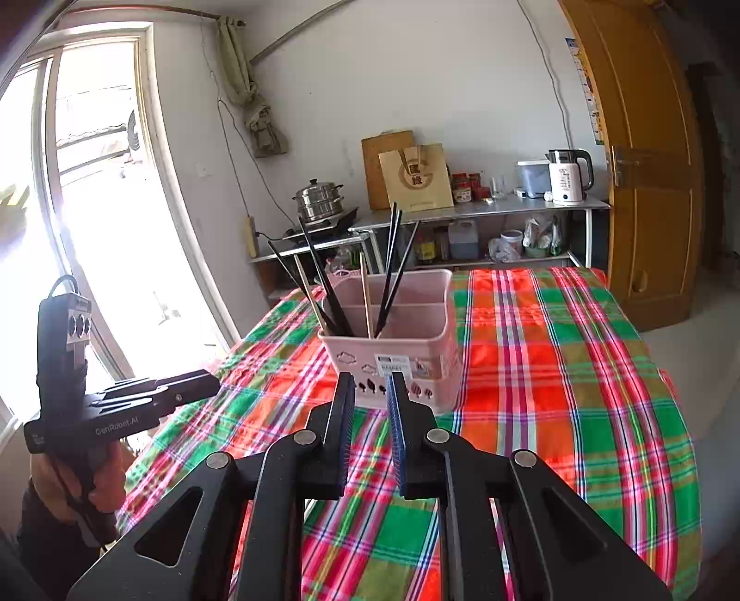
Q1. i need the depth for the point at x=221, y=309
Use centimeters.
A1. About 142.9 centimeters.

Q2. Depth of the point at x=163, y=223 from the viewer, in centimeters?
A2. Around 118.1 centimeters.

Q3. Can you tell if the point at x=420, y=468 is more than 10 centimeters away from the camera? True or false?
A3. False.

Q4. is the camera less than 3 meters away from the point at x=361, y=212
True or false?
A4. True.

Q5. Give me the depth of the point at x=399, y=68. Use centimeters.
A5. It's roughly 116.9 centimeters from the lens.

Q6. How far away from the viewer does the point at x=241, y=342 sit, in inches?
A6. That's 23.4 inches.

